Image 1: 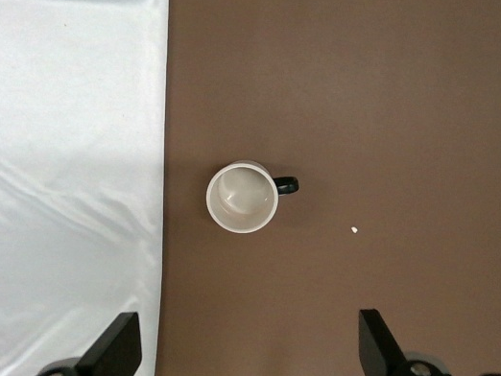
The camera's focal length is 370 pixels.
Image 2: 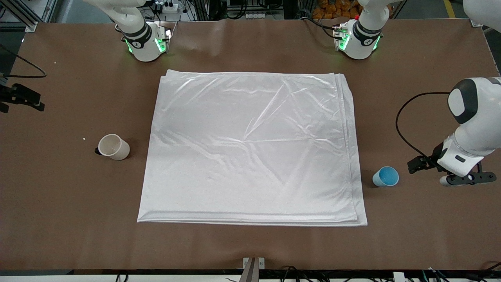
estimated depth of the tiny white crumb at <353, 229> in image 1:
57.5 cm
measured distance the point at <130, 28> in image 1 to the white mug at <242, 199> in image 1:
29.5 cm
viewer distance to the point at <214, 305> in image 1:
60.9 cm
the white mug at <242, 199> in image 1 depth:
57.2 cm
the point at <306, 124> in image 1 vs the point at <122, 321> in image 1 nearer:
the point at <122, 321> in image 1
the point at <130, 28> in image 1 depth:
53.9 cm
